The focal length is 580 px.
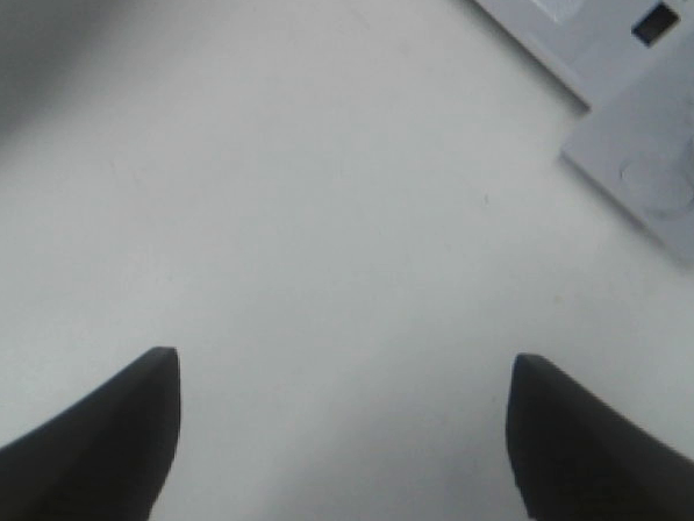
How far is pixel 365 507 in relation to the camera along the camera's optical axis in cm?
26.7

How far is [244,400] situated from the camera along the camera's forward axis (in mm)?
270

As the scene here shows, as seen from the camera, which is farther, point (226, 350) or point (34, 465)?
point (226, 350)

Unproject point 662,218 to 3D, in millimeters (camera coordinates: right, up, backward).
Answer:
(150, 20, -278)

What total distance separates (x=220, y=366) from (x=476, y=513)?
13.6 cm

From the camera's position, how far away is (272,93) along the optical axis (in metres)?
0.31

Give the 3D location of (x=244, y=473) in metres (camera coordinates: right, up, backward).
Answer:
(-0.045, -0.094, -0.263)

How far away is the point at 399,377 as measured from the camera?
11.16 inches

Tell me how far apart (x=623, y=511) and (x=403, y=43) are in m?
0.30

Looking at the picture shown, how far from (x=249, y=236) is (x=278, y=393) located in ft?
0.25

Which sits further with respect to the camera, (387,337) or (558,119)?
(558,119)

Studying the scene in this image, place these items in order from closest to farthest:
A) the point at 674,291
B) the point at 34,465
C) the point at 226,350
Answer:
the point at 34,465 < the point at 226,350 < the point at 674,291

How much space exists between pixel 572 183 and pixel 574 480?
256mm

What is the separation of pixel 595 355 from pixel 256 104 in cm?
22.1

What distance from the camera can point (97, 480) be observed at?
7.7 centimetres

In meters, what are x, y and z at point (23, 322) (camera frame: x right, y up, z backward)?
(-0.145, -0.028, -0.265)

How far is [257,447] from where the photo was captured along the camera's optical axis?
0.27m

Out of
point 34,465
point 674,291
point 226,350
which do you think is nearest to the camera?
point 34,465

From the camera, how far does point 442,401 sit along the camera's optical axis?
0.931 ft

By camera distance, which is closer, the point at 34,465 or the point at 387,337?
the point at 34,465

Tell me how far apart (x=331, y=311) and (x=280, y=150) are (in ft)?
0.29

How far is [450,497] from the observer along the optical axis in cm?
27.3

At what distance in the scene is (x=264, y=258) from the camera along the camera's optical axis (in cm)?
28.8
